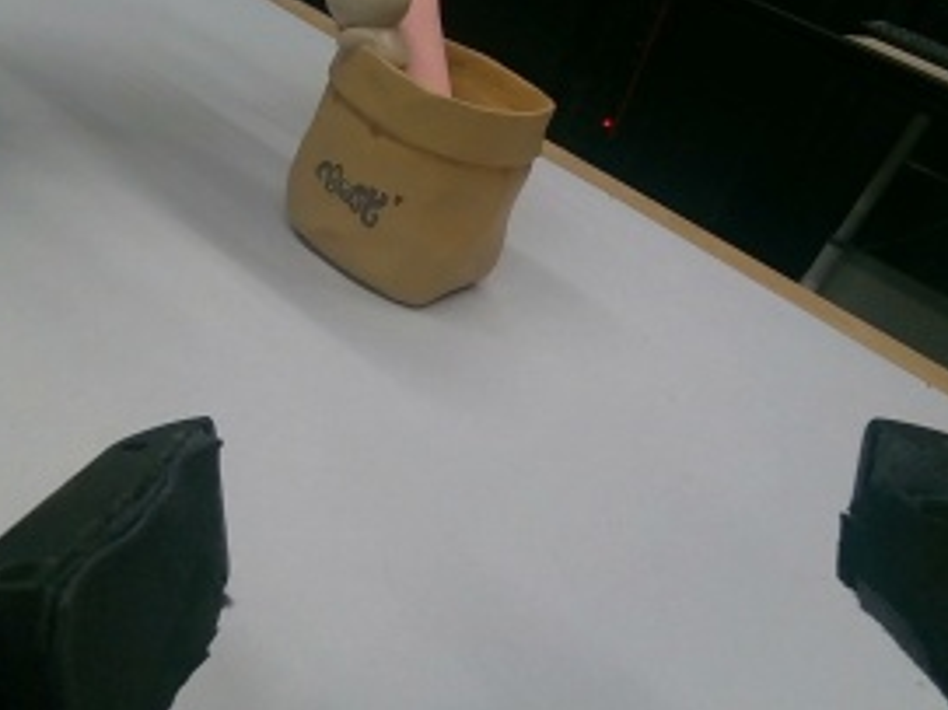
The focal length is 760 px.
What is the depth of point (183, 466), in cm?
8.0
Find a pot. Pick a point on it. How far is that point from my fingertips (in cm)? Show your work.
Where the fingertips would meet: pixel (531, 449), depth ≈ 11.2 cm
Pot: pixel (414, 176), depth ≈ 25.2 cm
Ahead = object depth - fingertip depth = 25.2 - 11.2 = 14.0 cm
Right of the fingertips ≈ -2.7 cm
Down from the fingertips ≈ -8.2 cm
Total distance = √(ahead² + right² + down²) = √(14.0² + (-2.7)² + (-8.2)²) = 16.4 cm
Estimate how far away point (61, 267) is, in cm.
23.6
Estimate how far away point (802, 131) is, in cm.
156.0
